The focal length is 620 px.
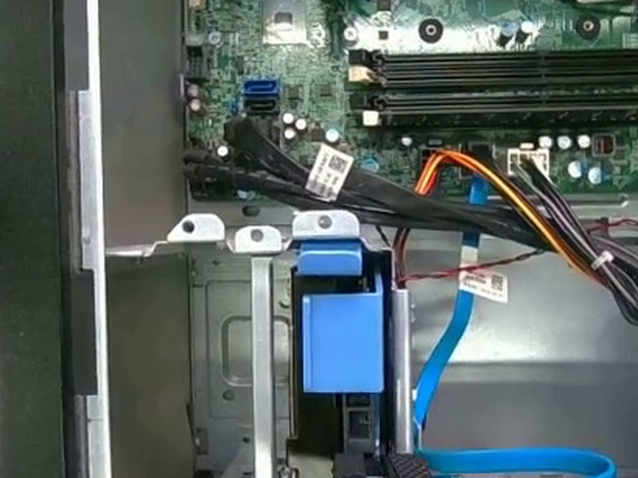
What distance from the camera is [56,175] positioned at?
0.151 m

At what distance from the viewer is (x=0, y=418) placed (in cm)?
15.2

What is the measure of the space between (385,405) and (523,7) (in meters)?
0.216

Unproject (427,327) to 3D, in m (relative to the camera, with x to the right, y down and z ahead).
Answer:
(0.057, 0.046, 0.320)

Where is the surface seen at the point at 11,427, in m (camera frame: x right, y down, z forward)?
(-0.075, 0.046, 0.152)

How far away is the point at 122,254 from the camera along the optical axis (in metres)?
0.168

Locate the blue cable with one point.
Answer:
[512, 477]

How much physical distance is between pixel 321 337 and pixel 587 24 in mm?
224

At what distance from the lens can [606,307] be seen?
31.2cm

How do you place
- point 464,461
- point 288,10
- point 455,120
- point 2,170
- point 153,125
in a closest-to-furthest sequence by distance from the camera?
point 2,170, point 464,461, point 153,125, point 455,120, point 288,10

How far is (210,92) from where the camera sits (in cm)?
30.6

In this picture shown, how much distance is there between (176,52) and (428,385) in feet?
0.622

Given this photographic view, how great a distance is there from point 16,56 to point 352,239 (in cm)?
9.4

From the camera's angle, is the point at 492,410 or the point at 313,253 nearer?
the point at 313,253

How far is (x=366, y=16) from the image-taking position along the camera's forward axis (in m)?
0.301

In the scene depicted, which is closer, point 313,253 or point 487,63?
point 313,253

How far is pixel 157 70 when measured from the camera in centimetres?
26.1

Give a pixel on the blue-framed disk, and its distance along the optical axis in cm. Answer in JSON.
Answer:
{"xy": [344, 340], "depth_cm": 16.2}

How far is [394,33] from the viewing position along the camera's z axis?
0.986 feet
